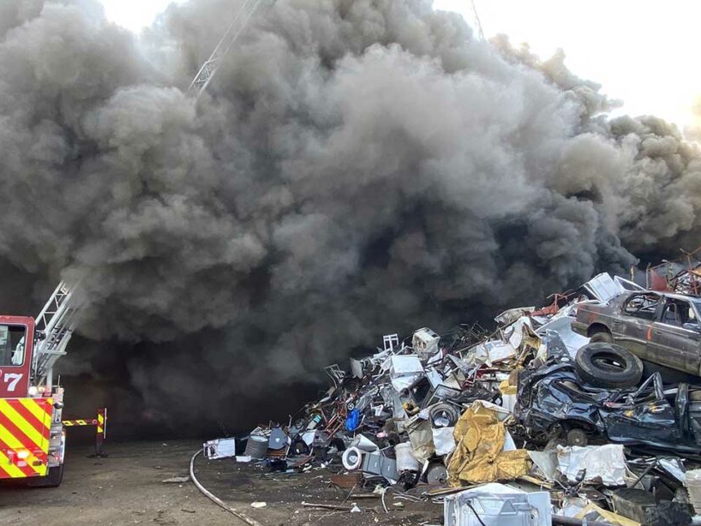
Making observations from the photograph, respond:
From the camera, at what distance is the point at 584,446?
22.5 ft

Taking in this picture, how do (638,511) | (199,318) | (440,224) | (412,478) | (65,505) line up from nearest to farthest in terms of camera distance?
(638,511) < (65,505) < (412,478) < (199,318) < (440,224)

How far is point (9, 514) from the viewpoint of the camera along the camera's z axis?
19.2ft

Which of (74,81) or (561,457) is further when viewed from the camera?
(74,81)

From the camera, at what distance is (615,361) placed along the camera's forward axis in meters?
8.36

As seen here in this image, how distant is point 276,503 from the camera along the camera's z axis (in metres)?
6.73

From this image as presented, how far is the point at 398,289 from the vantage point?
15.1 meters

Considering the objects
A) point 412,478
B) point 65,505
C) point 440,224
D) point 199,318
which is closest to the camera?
point 65,505

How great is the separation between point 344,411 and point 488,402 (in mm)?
3814

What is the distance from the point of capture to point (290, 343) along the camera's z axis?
1386cm

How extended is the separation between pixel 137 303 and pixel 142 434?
13.9 ft

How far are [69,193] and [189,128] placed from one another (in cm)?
278

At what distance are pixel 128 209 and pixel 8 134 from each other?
8.11ft

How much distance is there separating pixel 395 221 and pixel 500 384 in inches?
266

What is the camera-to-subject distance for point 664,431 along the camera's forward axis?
6.83 meters

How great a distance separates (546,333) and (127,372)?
10.2 m

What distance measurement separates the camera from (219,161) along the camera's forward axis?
12.7 m

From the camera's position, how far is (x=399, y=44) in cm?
1516

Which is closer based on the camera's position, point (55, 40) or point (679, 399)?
point (679, 399)

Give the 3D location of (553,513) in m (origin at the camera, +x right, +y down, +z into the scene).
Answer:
(1.97, 2.45, 5.39)

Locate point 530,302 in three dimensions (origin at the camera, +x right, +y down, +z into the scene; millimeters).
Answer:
(5196, 1161, 16227)

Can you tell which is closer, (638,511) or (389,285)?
(638,511)

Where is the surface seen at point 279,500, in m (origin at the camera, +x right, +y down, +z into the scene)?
(-0.89, 3.01, 6.89)
